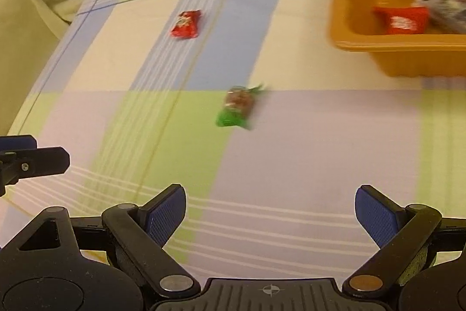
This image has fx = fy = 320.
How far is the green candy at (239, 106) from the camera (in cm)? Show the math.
Real size: about 2.7 cm
Opposite edges: (224, 100), (253, 112)
Size in the image = sqrt((253 - 224)^2 + (112 - 100)^2) = 31 px
Depth = focal length * real size / size in the image = 320 * 2.7 / 31 = 27.9 cm
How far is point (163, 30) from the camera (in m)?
0.38
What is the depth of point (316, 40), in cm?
28.8
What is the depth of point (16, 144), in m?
0.22
